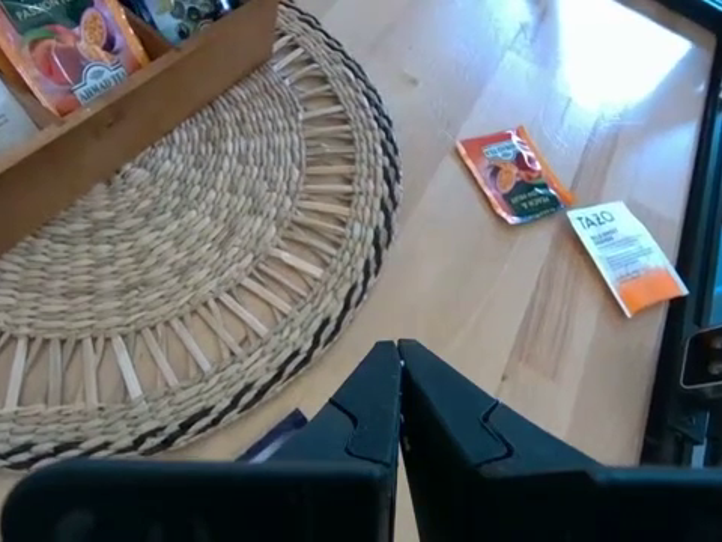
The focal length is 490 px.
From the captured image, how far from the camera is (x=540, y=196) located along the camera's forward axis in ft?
1.19

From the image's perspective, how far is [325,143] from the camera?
12.91 inches

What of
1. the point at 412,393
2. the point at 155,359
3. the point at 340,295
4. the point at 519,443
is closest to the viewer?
the point at 519,443

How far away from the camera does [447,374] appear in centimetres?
8.6

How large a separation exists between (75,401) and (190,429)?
0.181ft

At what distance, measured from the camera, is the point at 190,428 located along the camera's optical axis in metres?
0.23

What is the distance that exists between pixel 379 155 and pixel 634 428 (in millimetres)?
235

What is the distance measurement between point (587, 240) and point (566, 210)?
0.03m

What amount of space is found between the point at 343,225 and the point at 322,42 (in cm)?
16.1

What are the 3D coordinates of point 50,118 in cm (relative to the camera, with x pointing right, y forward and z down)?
(-15.5, 23.4, -7.6)

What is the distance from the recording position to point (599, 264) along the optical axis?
1.140ft

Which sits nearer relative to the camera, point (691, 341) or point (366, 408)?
point (366, 408)

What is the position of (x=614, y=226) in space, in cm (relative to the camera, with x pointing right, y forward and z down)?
(18.7, 36.8, -3.3)

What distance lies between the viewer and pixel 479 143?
369 millimetres

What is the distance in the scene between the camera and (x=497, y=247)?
1.101 ft

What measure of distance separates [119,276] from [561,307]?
273 mm

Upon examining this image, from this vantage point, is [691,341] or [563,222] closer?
[691,341]

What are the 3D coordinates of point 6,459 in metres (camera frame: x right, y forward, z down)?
(-0.156, 0.203, 0.083)

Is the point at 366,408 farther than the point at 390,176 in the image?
No

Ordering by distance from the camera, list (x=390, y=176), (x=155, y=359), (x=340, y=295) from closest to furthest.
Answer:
(x=155, y=359) → (x=340, y=295) → (x=390, y=176)

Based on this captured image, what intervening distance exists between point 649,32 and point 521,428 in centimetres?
58.7

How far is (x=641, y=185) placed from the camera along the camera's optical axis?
1.325 ft

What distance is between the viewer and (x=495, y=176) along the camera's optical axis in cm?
35.9
